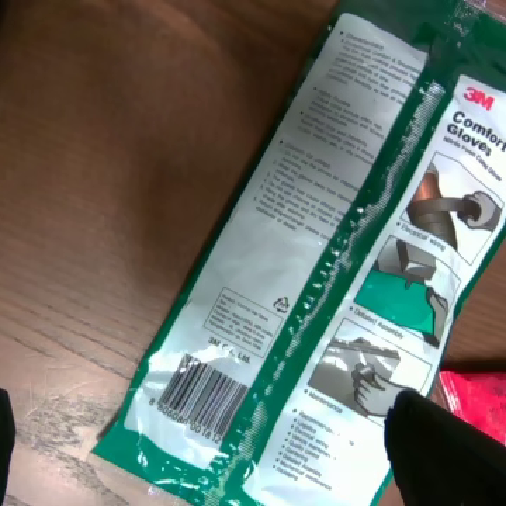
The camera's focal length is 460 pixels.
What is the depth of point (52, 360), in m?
0.23
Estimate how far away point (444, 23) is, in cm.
24.2
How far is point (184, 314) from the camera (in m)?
0.23
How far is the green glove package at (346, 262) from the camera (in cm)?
23.2
